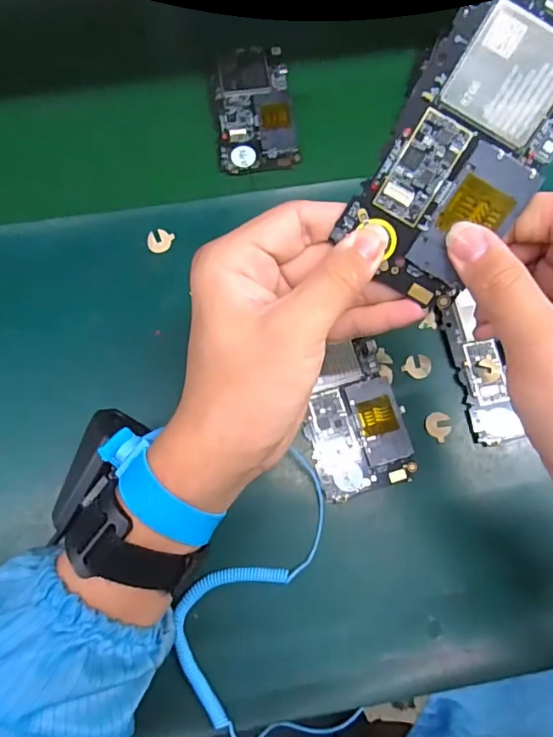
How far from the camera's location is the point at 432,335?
36.0cm

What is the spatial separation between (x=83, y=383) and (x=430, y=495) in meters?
0.254

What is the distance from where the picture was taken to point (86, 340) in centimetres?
36.0

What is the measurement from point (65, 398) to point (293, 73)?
1.081 feet

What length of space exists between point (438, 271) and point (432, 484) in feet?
0.540

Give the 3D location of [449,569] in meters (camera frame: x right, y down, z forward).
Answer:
(0.112, 0.130, 0.321)

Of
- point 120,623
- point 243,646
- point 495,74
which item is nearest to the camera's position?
point 495,74

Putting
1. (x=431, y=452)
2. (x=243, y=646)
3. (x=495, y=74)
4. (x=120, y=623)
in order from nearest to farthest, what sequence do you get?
(x=495, y=74) < (x=120, y=623) < (x=243, y=646) < (x=431, y=452)

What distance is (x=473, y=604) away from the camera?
31.7cm

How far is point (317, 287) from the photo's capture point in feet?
0.691

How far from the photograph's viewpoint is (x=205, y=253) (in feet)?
0.738

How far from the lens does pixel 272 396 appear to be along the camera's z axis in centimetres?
20.6

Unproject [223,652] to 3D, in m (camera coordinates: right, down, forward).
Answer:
(-0.033, 0.176, 0.307)

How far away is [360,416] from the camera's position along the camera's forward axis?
1.112 feet

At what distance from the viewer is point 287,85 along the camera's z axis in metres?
0.420

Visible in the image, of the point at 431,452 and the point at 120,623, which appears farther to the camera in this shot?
the point at 431,452

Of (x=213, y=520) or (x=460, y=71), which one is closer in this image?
(x=460, y=71)

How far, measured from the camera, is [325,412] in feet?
1.118

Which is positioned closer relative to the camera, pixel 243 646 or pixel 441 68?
pixel 441 68

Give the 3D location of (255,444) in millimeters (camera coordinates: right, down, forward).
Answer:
(-9, 33, 215)

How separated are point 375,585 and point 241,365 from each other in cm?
19.6

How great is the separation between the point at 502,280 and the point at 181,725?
30.2 cm

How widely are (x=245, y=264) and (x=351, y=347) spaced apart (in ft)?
0.484
